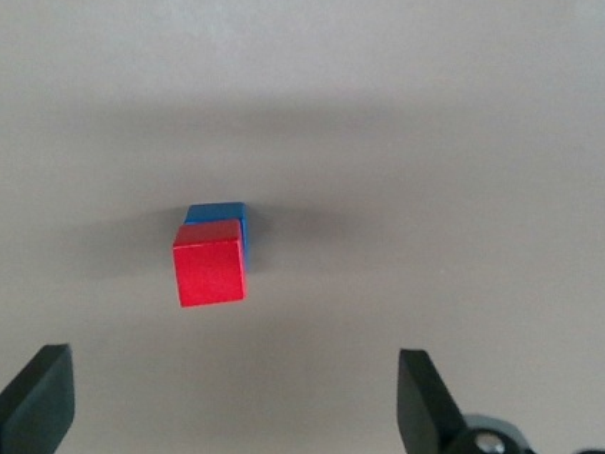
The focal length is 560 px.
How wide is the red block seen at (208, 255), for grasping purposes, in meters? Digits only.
0.050
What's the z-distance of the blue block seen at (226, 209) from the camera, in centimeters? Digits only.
47.6
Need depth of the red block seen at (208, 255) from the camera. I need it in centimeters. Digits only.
40.0
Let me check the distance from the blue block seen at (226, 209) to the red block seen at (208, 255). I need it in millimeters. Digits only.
80
